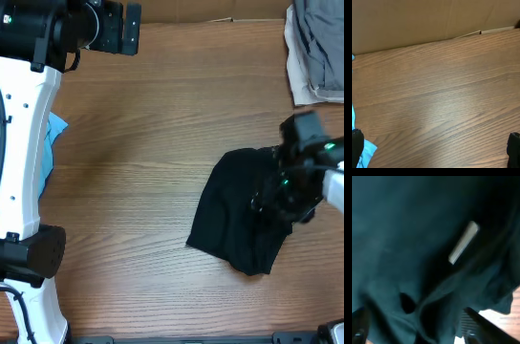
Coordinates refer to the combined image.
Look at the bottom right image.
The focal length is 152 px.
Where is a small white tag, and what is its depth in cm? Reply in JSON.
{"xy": [463, 242], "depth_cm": 14.2}
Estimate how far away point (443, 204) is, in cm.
13.7
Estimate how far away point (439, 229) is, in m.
0.149
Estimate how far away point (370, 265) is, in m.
0.193
